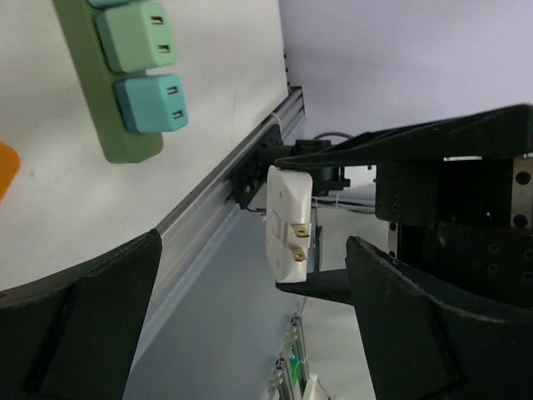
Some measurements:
When the green socket strip and the small white adapter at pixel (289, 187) are compared, the object farther from the robot's fingertips is the green socket strip.
To line up with the gripper, the teal plug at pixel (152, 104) must be moved to the right in this image.
Looking at the image, the small white adapter is positioned relative to the teal plug in this vertical direction: down.
